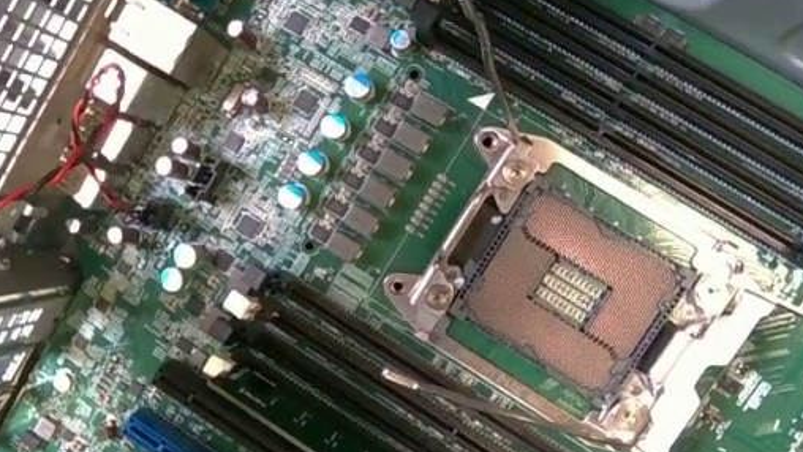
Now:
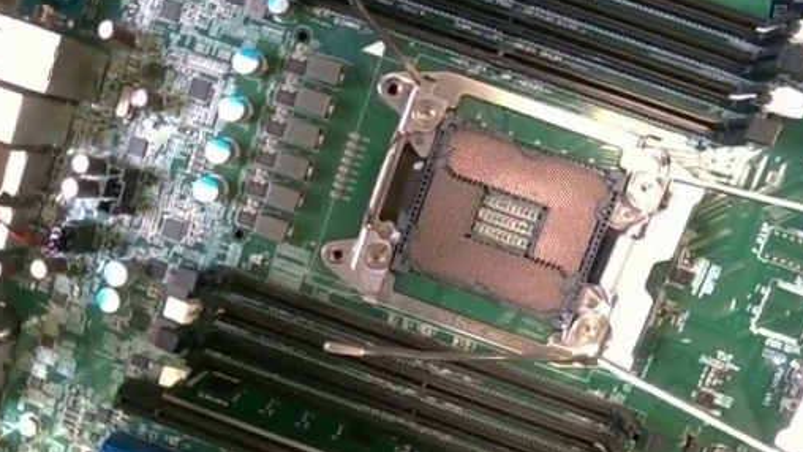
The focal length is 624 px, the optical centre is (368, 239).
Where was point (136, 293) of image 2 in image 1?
[198, 278]
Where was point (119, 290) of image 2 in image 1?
[183, 272]
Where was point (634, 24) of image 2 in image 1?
[734, 132]
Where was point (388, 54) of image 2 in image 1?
[491, 109]
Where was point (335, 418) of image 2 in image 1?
[362, 443]
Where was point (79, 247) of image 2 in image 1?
[157, 223]
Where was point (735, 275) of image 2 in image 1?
[784, 397]
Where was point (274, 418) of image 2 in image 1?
[306, 429]
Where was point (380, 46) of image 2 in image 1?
[485, 99]
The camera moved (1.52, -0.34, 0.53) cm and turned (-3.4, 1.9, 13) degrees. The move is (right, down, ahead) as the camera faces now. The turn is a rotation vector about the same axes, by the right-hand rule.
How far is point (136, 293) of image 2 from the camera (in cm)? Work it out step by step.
Same point in image 1: (198, 278)
Lens distortion: small
Without the rotation = (198, 278) rotated by (3.4, -1.9, -13) degrees = (185, 281)
Disparity in x = 185 - 136 = 49 px
Pixels from centre = 185 - 368 = -183 px
Depth = (focal length * move right - pixels from centre * move ahead) / disparity = (624 * 1.52 - (-183) * 0.53) / 49 = (948.48 - (-96.99)) / 49 = 1045.47 / 49 = 21.3 cm
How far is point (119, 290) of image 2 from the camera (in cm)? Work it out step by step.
Same point in image 1: (183, 272)
Lens distortion: small
Without the rotation = (183, 272) rotated by (3.4, -1.9, -13) degrees = (169, 279)
Disparity in x = 169 - 119 = 50 px
Pixels from centre = 169 - 368 = -199 px
Depth = (focal length * move right - pixels from centre * move ahead) / disparity = (624 * 1.52 - (-199) * 0.53) / 50 = (948.48 - (-105.47)) / 50 = 1053.95 / 50 = 21.1 cm
